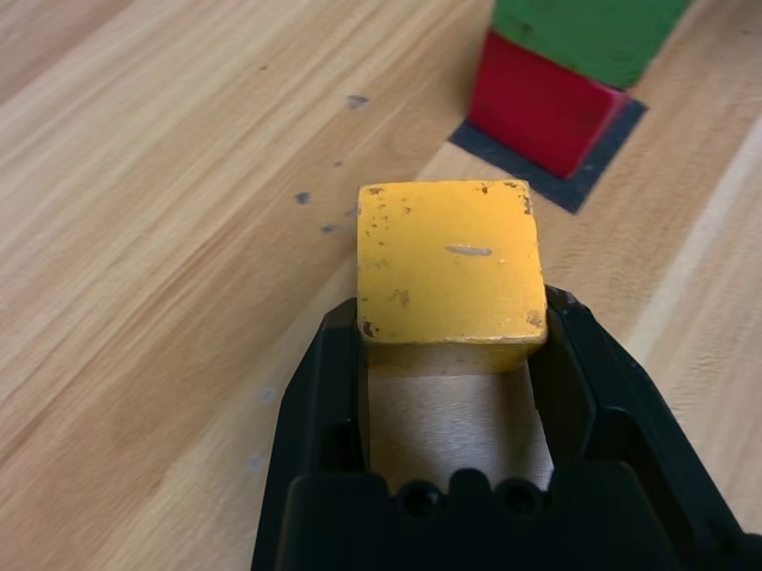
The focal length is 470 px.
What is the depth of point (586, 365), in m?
0.09
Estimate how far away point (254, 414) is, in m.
0.13
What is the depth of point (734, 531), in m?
0.06
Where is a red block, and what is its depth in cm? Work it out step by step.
Location: (545, 112)
Endpoints: (476, 80), (599, 138)
Apparent size = √((599 − 476)² + (138 − 80)²) = 136 px
Real size ≈ 4.1 cm
Distance = focal length × real size ÷ apparent size = 470 × 4.1 ÷ 136 = 14.2 cm
